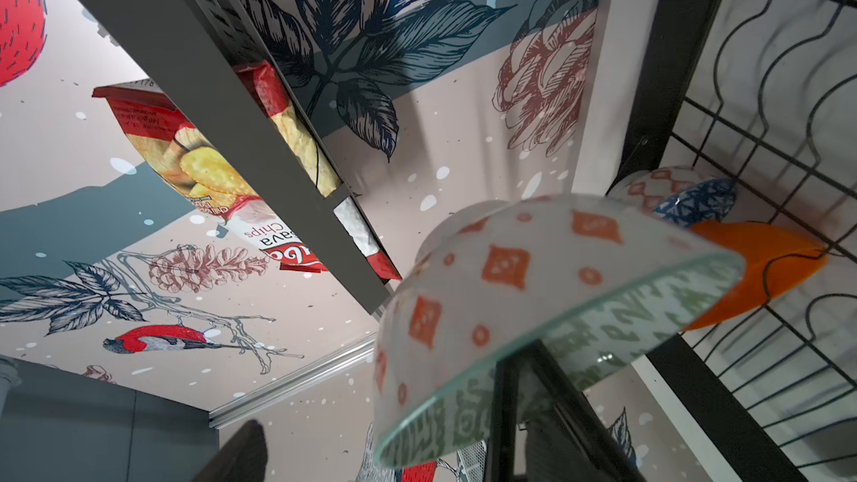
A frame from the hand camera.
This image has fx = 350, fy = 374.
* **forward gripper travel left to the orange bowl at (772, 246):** 15 cm
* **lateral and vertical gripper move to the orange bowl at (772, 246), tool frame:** 27 cm right, 3 cm down
